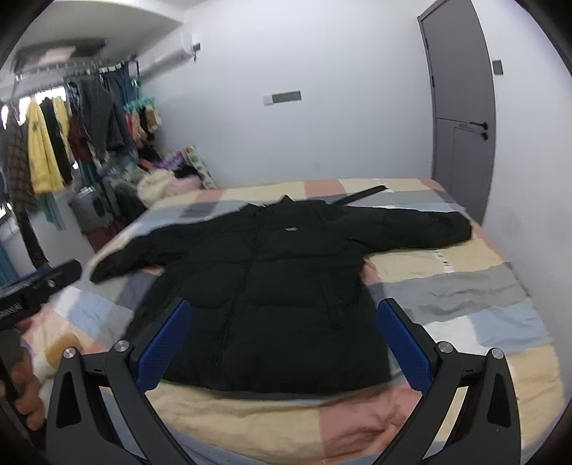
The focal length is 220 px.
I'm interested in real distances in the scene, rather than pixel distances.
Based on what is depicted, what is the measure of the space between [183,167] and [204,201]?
1.214 m

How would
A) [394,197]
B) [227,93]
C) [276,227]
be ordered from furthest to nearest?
[227,93] > [394,197] > [276,227]

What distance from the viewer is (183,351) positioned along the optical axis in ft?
1.074

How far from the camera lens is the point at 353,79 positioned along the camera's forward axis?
4.814 feet

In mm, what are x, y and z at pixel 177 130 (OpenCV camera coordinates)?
(-1130, -1138, 1957)

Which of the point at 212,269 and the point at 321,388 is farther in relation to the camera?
the point at 212,269

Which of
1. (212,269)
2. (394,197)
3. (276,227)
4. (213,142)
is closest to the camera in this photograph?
(212,269)

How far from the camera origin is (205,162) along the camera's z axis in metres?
2.121

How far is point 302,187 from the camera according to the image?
3.576 feet

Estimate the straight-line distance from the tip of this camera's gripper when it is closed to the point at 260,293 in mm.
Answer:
327

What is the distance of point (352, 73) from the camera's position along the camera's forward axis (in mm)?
1441

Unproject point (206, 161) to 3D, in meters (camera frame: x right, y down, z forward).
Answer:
(-0.810, -0.788, 2.115)

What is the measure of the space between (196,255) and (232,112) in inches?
67.69

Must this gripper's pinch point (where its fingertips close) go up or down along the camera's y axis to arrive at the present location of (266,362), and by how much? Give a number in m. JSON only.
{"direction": "down", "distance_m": 0.155}

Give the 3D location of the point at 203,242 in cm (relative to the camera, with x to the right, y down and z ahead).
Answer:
(-25.7, 1.7, 68.0)

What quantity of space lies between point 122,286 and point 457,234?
1104mm

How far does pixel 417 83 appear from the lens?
1328mm

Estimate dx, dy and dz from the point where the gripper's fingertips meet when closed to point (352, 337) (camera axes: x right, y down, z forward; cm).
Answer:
(10.9, 12.5, 18.5)

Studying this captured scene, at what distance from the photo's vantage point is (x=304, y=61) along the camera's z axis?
1.456 meters

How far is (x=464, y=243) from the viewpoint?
53.2 cm

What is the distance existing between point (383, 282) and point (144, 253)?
736mm

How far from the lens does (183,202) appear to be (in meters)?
1.205

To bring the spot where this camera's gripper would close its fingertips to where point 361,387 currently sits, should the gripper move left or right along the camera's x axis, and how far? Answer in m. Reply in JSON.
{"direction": "right", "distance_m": 0.112}

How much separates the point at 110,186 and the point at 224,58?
1.623 metres

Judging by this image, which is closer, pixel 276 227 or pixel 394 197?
pixel 276 227

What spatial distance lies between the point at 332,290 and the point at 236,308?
0.196m

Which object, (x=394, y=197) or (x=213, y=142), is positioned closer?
(x=394, y=197)
